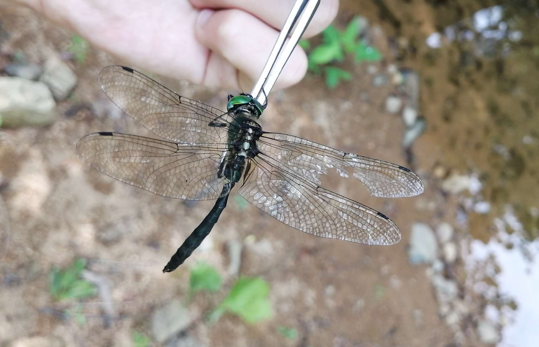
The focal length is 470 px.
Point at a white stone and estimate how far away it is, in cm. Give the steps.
Position in the image: (58, 77)
Endpoints: (49, 58), (66, 96)
Span in pixels = √((66 - 49)² + (96 - 58)²) = 42 px
True span ≈ 4.5 cm
Depth = focal length · true span / span in pixels = 470 · 4.5 / 42 = 50.4 cm
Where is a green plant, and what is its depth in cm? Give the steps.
Position in the image: (339, 50)
Endpoints: (309, 67), (364, 39)
Span in pixels = √((364 - 309)² + (67 - 39)²) = 62 px
True span ≈ 8.4 cm
Depth = focal length · true span / span in pixels = 470 · 8.4 / 62 = 63.7 cm
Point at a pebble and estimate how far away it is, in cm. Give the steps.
Position in the image: (170, 320)
Endpoints: (152, 334), (186, 308)
Span in pixels = √((186 - 152)² + (334 - 308)²) = 43 px
True span ≈ 4.5 cm
Depth = focal length · true span / span in pixels = 470 · 4.5 / 43 = 49.2 cm
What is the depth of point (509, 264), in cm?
74.3
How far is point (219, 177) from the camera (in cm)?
37.8
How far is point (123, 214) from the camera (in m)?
0.504
